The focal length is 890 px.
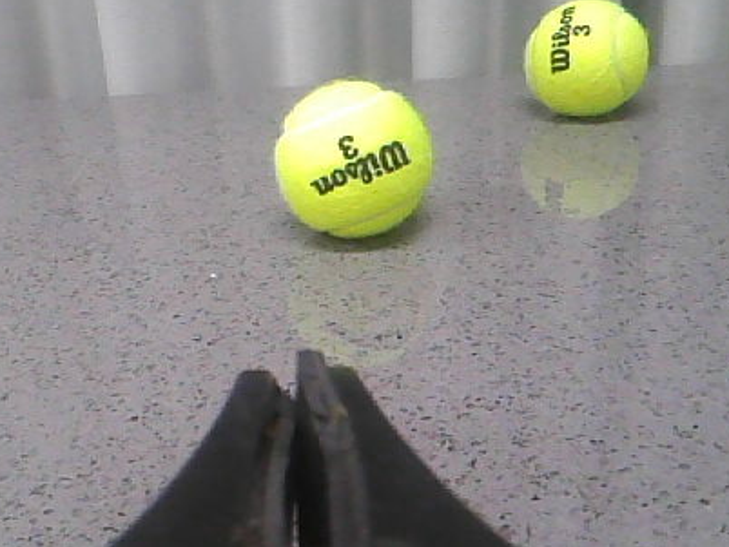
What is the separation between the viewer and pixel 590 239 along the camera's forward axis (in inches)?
15.07

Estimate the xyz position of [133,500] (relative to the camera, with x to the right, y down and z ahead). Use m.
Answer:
(-0.062, 0.061, 0.241)

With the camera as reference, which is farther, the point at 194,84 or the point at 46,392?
the point at 194,84

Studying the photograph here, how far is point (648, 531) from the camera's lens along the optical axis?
8.96 inches

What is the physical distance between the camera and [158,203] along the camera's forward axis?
0.44 meters

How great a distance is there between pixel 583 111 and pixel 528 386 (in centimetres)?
28.2

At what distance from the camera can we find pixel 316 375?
0.365ft

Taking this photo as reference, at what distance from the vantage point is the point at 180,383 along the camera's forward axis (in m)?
0.29

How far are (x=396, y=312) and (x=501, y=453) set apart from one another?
0.285ft

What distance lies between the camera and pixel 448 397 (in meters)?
0.28

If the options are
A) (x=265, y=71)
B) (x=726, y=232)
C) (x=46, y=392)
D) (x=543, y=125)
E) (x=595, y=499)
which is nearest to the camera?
(x=595, y=499)

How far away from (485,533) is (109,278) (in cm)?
31.2

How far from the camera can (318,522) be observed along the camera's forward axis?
0.10 m

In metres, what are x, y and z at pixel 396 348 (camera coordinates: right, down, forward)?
(0.011, 0.026, 0.308)

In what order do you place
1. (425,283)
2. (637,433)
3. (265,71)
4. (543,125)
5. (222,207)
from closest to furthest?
(637,433)
(425,283)
(222,207)
(543,125)
(265,71)

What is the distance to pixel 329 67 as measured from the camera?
0.64m

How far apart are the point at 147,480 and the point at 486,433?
97mm

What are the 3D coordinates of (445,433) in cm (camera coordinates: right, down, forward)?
(2.3, 4.6, 26.4)

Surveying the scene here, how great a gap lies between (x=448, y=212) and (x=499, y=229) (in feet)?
0.10

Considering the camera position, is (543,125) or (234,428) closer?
(234,428)

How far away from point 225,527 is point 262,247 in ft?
1.04

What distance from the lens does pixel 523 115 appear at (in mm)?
555

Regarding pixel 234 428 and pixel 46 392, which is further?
pixel 46 392
